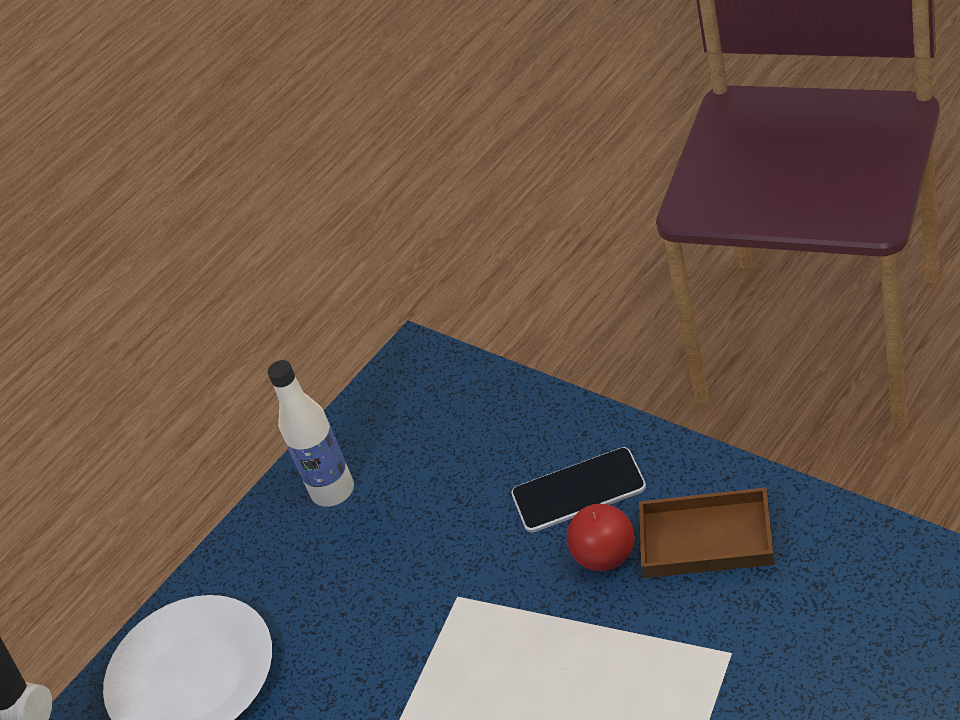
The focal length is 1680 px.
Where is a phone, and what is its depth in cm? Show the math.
Position in the image: (578, 489)
Edges: (518, 511), (637, 467)
Size in the image = sqrt((637 - 518)^2 + (511 - 467)^2) = 127 px
Actual size: about 15.9 cm
Distance = focal length * actual size / size in the image = 1680 * 15.9 / 127 = 210.3 cm
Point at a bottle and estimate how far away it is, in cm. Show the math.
Position in the image: (310, 439)
Edges: (285, 442), (328, 423)
Size in the image = sqrt((328 - 285)^2 + (442 - 423)^2) = 47 px
Actual size: about 5.9 cm
Distance = focal length * actual size / size in the image = 1680 * 5.9 / 47 = 210.9 cm
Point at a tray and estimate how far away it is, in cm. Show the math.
Position in the image: (705, 533)
Edges: (640, 539), (770, 526)
Size in the image = sqrt((770 - 640)^2 + (539 - 526)^2) = 131 px
Actual size: about 15.7 cm
Distance = focal length * actual size / size in the image = 1680 * 15.7 / 131 = 201.3 cm
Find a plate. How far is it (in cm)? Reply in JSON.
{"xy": [189, 662], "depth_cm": 205.2}
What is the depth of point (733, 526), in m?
2.014
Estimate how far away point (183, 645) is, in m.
2.072
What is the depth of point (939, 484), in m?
3.012
